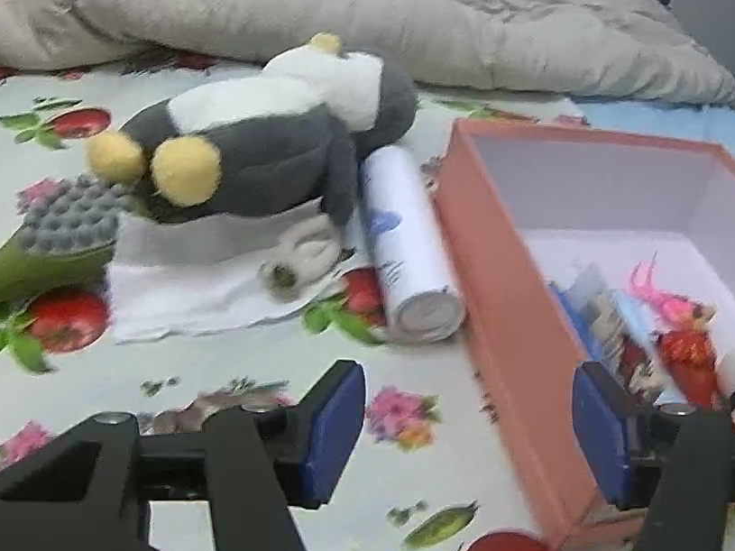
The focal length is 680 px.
> A caption banner slides in from one edge of the photo. From which edge, top or bottom, must it come to cover the grey-and-white plush penguin before the rolled white tube? Answer in JSON.
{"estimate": "top"}
> When shrinking the frame from the left edge only, which survives the crop longest, the grey-and-white plush penguin or the rolled white tube? Answer in JSON.
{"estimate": "the rolled white tube"}
> If the image were mistakenly rotated a full 360 degrees, which side of centre would the open pink box @ (509, 304) land on, left or right? Answer in JSON.
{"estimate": "right"}
> If a visual-servo error is the grey-and-white plush penguin's pixel position minus the rolled white tube's, does the x part of that error point right or left? Answer in JSON.
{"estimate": "left"}
